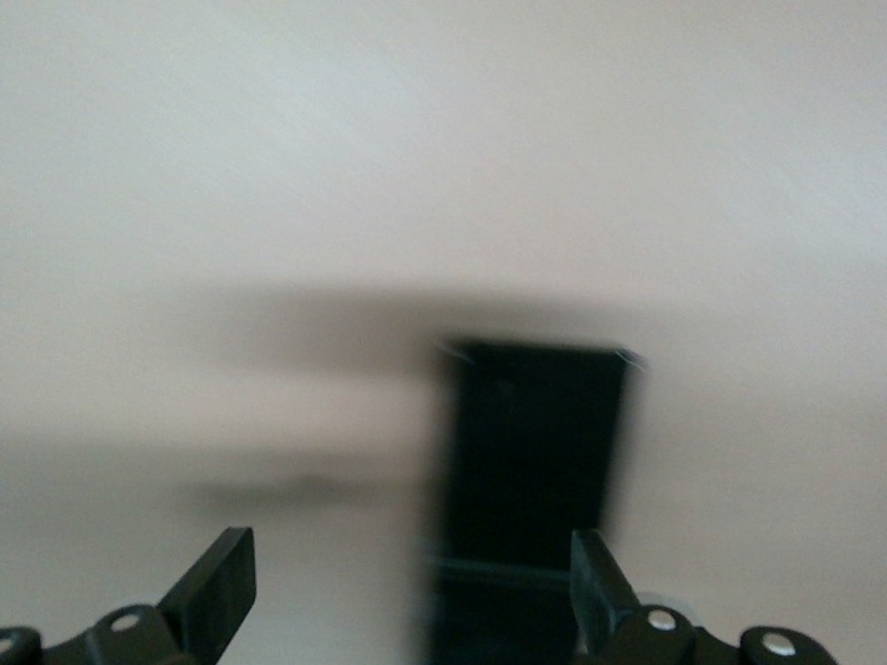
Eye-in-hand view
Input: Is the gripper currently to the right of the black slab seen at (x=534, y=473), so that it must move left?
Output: No.
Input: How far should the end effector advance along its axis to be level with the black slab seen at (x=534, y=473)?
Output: 5.4 cm.
